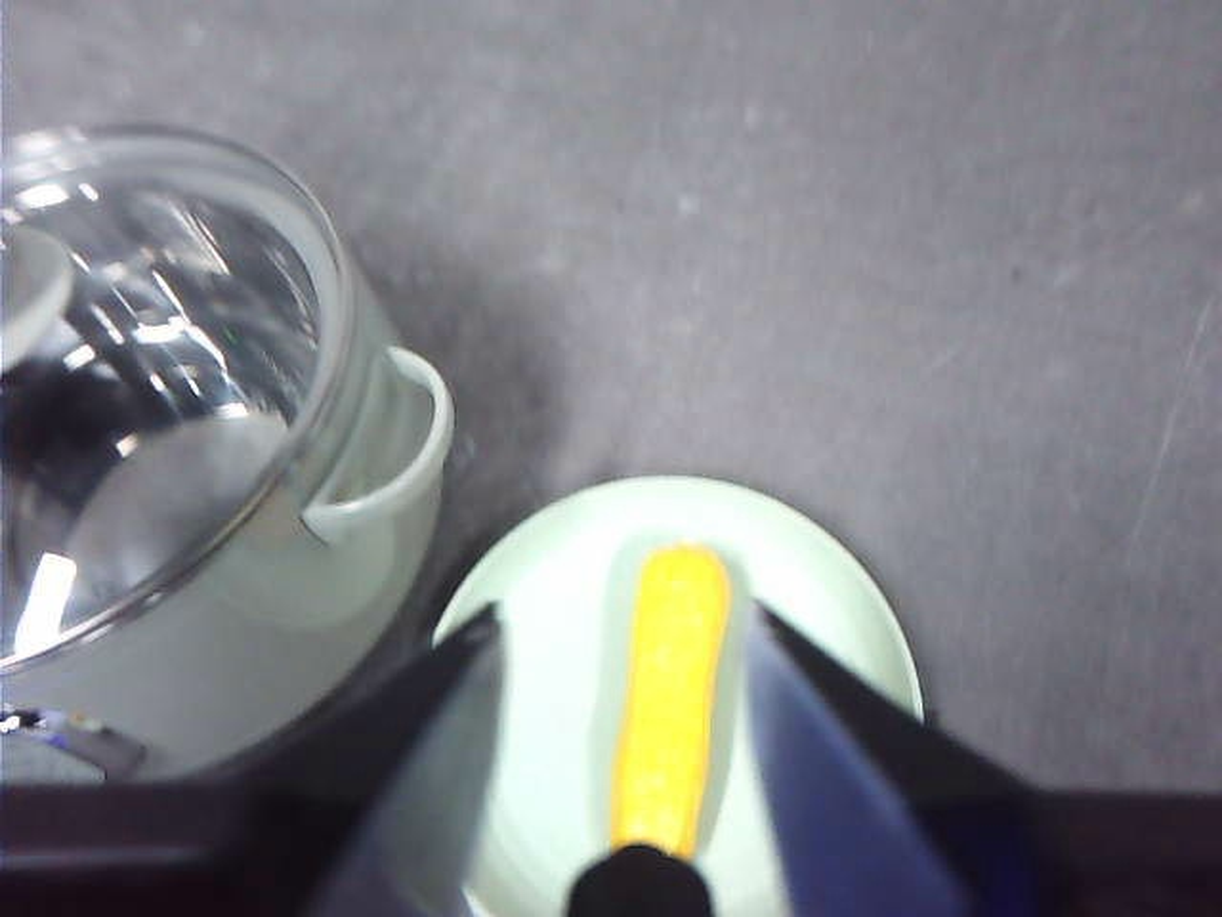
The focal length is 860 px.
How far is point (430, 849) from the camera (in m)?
0.094
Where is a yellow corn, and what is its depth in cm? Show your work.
Pixel: (680, 616)
Endpoints: (627, 693), (712, 704)
Apparent span = sqrt((712 - 627)**2 + (704 - 693)**2) = 86 px
Physical span ~ 3.3 cm
Distance from the camera = focal length * physical span / apparent span = 860 * 3.3 / 86 = 33.0 cm
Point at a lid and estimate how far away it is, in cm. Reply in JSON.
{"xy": [176, 314], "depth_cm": 42.0}
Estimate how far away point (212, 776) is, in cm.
36.7
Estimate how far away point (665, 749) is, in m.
0.320
